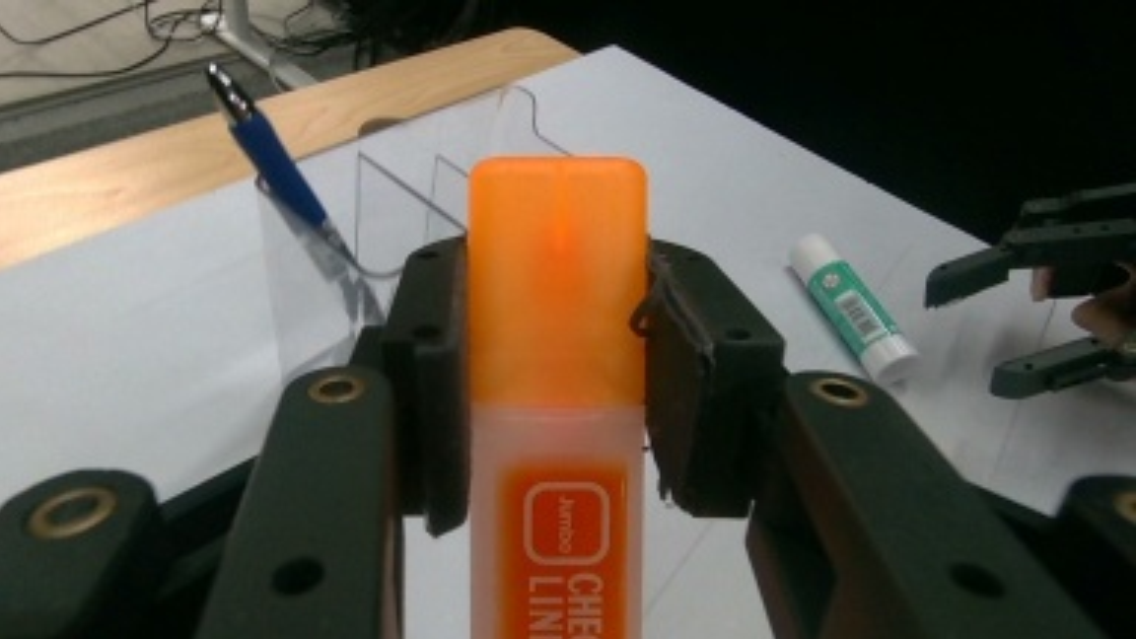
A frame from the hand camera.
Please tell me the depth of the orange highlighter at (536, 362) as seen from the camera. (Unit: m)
I'd estimate 0.088 metres.
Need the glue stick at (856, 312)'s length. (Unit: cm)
My estimate is 9.9 centimetres.
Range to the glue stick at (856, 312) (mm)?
Depth: 349 millimetres.
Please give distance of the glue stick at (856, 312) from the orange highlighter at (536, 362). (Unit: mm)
About 321 millimetres, straight-line.
